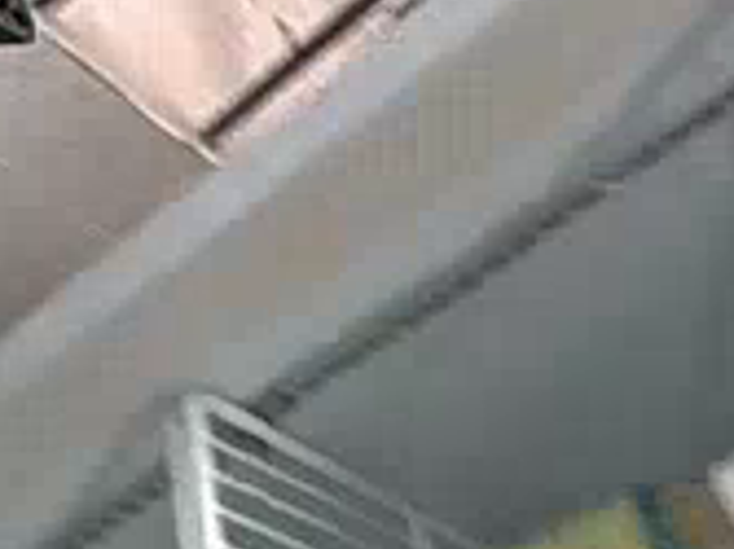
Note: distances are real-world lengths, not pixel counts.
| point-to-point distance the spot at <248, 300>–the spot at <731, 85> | 8.0 inches |
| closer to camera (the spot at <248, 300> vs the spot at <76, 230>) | the spot at <248, 300> |
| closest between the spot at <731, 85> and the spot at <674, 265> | the spot at <731, 85> |
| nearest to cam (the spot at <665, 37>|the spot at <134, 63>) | the spot at <665, 37> |
